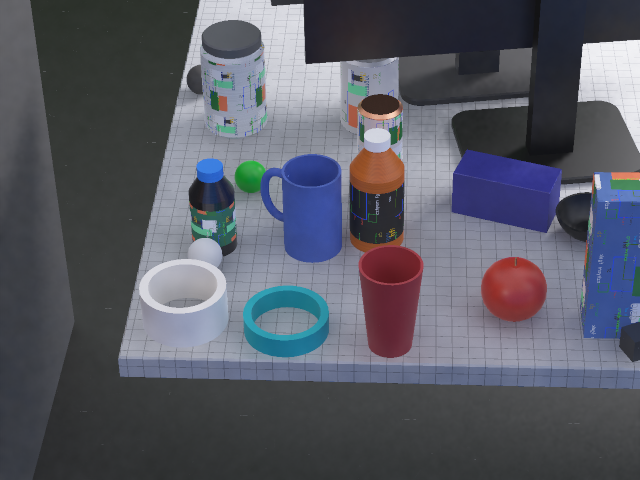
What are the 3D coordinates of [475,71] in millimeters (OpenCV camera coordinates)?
(208, -226, 2223)

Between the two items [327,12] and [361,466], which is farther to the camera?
[361,466]

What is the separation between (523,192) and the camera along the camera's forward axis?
193.5cm

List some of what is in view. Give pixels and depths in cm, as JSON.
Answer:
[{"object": "ball", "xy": [205, 251], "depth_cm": 188.2}]

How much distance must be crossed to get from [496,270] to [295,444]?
34.33 inches

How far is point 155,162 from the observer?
3.22 metres

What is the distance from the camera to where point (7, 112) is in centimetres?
234.0

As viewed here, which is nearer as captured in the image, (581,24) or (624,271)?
(624,271)

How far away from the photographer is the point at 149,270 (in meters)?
1.83

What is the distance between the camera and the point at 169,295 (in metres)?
1.86

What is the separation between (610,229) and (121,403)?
1.18 metres

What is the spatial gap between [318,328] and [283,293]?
7.6 centimetres

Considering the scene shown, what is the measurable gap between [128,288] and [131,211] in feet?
0.75

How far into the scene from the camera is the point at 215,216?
189.4 cm

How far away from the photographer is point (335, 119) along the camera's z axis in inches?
85.04

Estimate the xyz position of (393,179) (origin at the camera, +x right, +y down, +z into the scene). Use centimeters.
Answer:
(8.3, -6.8, 187.4)

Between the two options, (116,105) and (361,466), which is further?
(116,105)

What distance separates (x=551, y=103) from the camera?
2.02 metres
